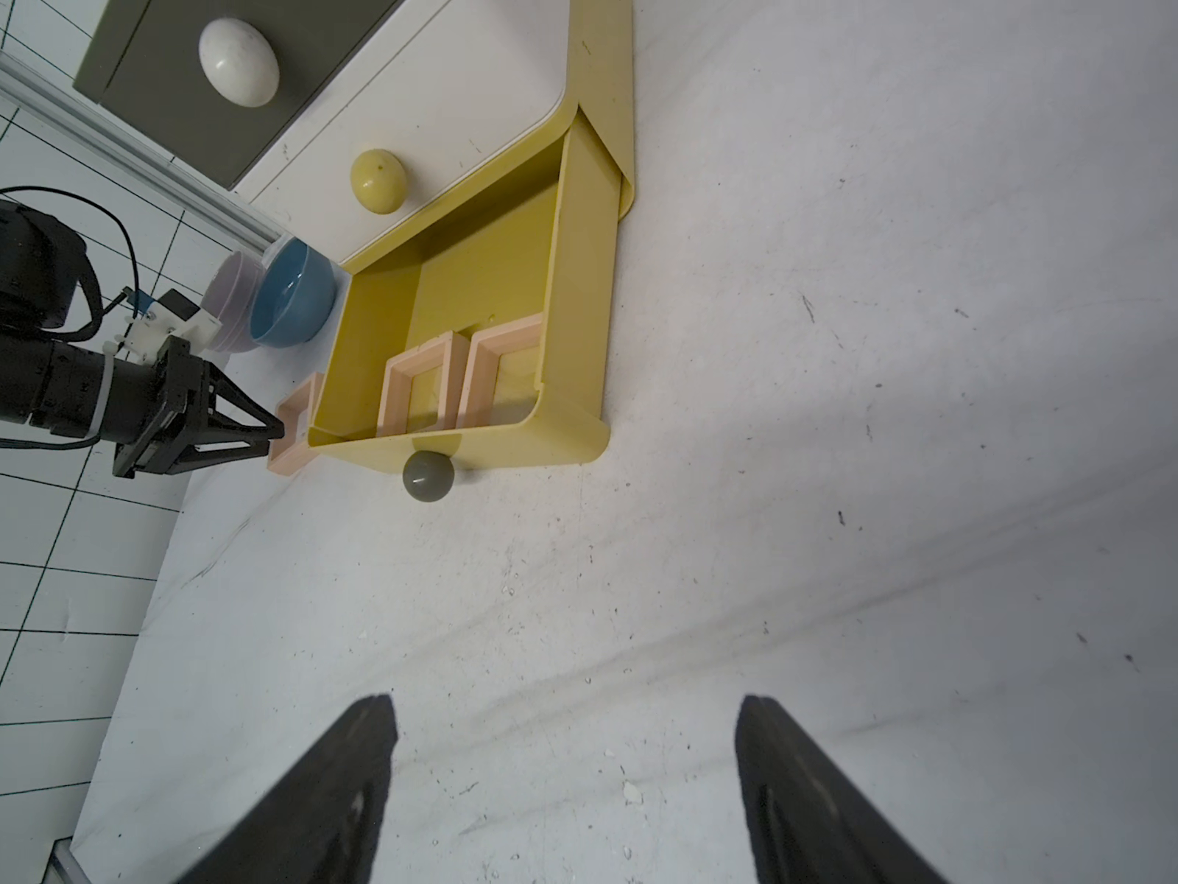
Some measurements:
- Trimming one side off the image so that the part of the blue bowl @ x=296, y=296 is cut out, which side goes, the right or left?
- Left
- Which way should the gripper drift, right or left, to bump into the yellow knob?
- Left
